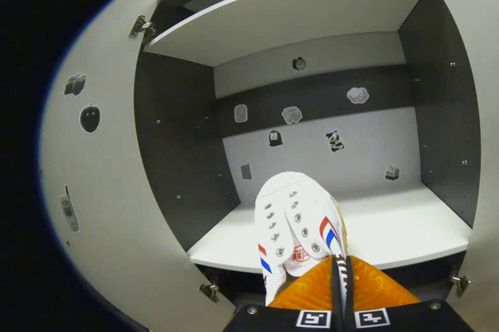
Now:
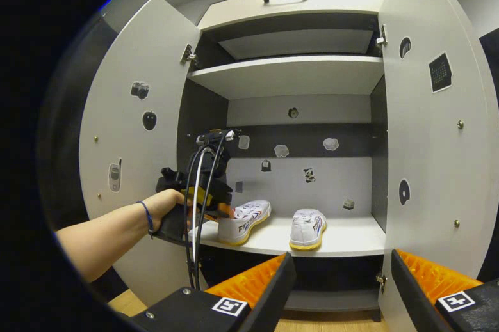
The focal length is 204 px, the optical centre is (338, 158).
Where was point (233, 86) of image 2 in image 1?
[210, 44]
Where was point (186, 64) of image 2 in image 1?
[138, 36]
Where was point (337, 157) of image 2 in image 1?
[368, 111]
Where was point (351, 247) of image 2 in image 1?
[418, 246]
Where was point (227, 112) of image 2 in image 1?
[214, 82]
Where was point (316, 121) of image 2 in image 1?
[332, 69]
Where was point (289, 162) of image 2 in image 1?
[305, 128]
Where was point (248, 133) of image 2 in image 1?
[244, 101]
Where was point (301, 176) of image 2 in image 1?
[324, 144]
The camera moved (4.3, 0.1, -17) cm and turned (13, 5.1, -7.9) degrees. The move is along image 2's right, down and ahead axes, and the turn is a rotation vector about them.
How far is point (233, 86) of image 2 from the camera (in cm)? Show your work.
In image 1: (210, 44)
Lens distortion: too large to triangulate
Estimated depth ~ 50.2 cm
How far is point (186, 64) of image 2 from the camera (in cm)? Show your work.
In image 1: (138, 36)
Lens distortion: too large to triangulate
Estimated depth ~ 33.8 cm
